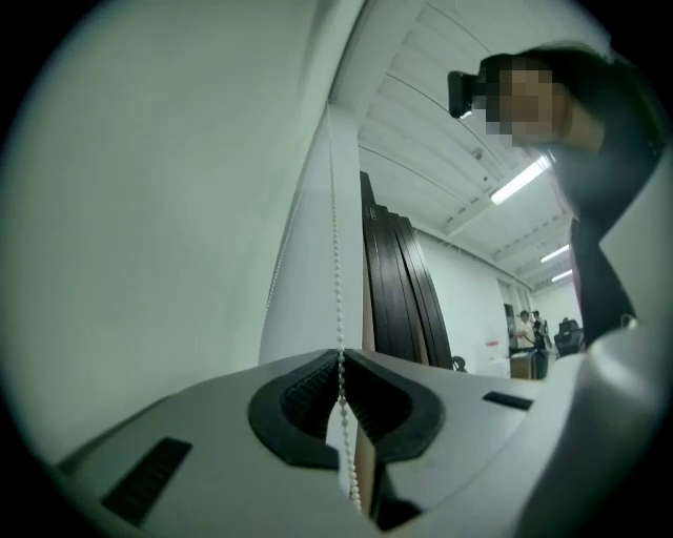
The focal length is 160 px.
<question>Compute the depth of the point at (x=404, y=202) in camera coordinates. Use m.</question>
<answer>1.983 meters</answer>
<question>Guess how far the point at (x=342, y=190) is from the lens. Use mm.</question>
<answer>402 millimeters</answer>
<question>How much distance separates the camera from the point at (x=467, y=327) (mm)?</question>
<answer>1964 millimeters</answer>
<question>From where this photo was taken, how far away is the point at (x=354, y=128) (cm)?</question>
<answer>67.1 centimeters</answer>
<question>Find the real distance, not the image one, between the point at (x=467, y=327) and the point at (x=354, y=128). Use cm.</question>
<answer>280.9 centimeters</answer>
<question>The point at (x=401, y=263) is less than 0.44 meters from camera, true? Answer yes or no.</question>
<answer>no</answer>
